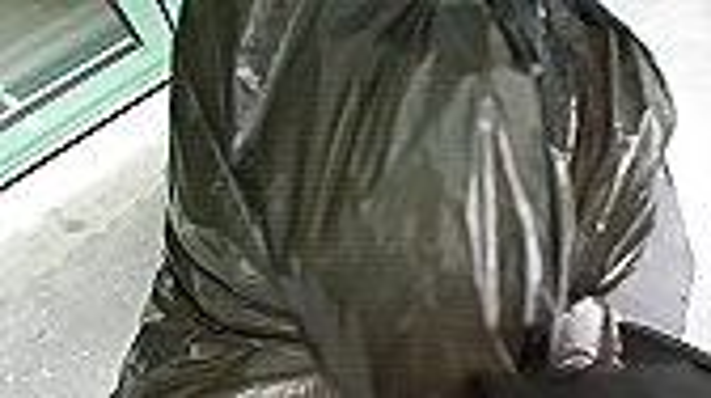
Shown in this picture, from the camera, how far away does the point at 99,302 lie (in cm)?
64.2

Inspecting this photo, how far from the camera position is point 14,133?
2.151 feet

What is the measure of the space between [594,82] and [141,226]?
28.33 inches

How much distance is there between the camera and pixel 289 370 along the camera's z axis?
13.7cm

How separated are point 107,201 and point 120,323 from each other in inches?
8.54

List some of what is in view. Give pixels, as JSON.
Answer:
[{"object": "glossy black plastic trash bag", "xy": [370, 192]}]

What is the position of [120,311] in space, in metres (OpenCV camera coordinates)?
(-0.391, 0.187, 0.639)

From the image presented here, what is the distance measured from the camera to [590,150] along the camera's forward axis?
0.131 metres

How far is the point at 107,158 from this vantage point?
2.325 ft

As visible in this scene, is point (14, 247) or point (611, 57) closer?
point (611, 57)

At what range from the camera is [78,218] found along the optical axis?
2.218 feet

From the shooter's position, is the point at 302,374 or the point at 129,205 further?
the point at 129,205

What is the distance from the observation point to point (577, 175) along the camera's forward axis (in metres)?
0.131

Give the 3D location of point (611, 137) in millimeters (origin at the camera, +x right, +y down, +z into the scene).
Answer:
(87, -21, 130)

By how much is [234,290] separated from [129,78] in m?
0.743

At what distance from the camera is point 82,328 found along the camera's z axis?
24.87 inches

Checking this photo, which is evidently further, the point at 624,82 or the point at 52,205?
the point at 52,205
